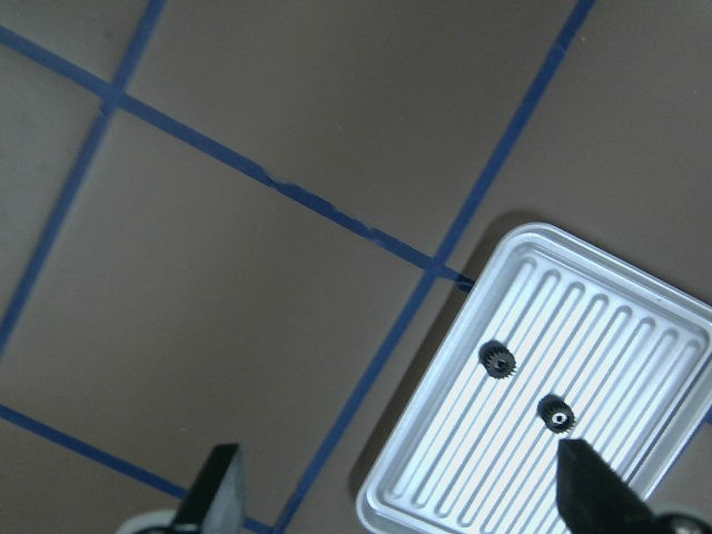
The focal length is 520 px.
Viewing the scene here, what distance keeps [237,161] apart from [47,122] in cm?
12.3

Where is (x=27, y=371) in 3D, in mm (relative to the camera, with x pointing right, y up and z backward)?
(-234, -73, -364)

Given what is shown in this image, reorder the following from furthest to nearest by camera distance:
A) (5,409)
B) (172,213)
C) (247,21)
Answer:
(5,409)
(172,213)
(247,21)

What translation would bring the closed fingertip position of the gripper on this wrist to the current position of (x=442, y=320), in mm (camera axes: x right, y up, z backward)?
(47, 20, -205)

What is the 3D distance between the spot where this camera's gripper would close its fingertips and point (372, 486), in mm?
248

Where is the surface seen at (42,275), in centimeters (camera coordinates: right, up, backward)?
(-21.4, -0.6, -35.0)

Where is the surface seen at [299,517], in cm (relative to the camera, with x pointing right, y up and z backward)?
(-4.4, -19.1, -39.3)

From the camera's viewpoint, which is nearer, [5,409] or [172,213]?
[172,213]

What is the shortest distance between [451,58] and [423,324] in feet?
0.583

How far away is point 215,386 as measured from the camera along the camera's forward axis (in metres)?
0.370

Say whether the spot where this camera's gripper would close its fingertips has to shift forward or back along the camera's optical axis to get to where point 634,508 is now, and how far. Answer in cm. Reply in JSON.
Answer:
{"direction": "back", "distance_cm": 5.0}

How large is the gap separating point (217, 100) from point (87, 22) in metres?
0.091

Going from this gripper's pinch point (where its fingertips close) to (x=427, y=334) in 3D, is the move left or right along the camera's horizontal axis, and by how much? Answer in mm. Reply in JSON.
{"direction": "right", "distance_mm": 37}

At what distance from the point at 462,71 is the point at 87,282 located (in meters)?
0.286

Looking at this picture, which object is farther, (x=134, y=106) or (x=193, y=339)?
(x=193, y=339)

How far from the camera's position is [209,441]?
378 millimetres

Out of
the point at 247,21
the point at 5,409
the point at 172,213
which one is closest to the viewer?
the point at 247,21

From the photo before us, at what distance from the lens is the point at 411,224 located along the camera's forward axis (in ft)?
1.151

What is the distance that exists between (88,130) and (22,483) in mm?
264

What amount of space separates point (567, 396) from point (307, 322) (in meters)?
0.198

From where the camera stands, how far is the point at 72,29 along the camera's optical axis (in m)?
0.320

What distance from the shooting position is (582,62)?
333 millimetres

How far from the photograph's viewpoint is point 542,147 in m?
0.343

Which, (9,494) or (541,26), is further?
(9,494)

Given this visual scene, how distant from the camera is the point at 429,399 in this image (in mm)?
376

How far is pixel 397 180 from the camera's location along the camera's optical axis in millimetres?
344

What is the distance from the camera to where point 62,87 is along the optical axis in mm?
327
